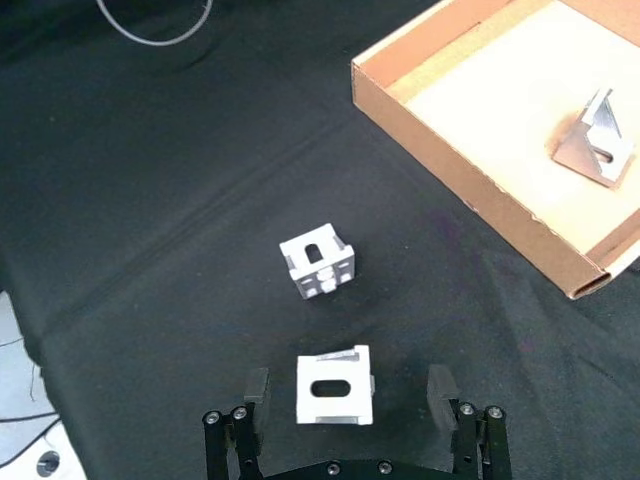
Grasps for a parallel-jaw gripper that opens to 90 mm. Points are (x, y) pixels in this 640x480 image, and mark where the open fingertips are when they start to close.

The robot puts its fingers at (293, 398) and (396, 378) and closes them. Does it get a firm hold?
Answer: Yes

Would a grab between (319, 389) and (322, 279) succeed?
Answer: No

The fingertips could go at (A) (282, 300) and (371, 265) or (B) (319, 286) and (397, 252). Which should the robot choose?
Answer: A

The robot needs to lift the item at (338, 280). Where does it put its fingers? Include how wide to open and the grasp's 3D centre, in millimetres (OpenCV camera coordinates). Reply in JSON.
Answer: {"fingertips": [[310, 249], [343, 314]], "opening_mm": 44, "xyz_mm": [4, 24, 233]}

